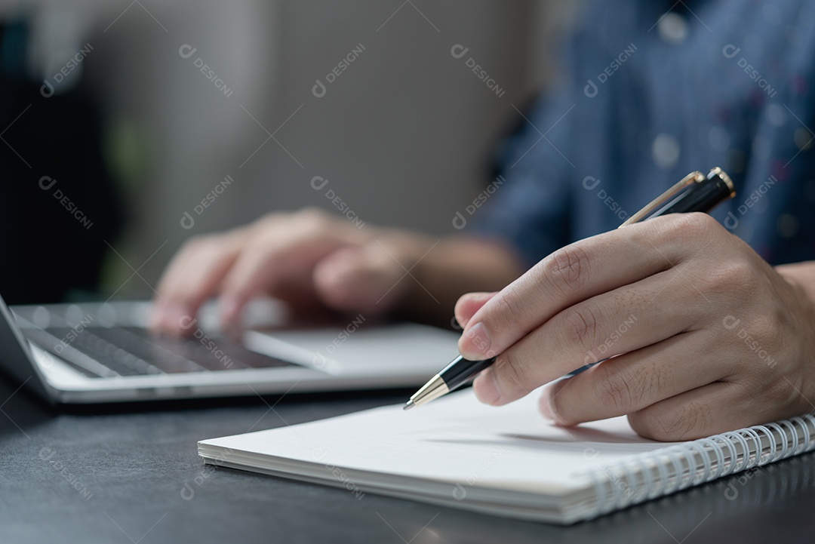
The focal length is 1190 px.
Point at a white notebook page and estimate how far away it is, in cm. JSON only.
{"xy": [447, 444], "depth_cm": 35.3}
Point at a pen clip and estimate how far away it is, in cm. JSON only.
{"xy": [665, 197], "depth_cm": 40.2}
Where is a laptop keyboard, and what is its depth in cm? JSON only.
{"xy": [143, 351], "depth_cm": 51.7}
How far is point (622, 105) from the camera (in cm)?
71.1
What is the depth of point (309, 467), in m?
0.335
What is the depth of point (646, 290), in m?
0.358
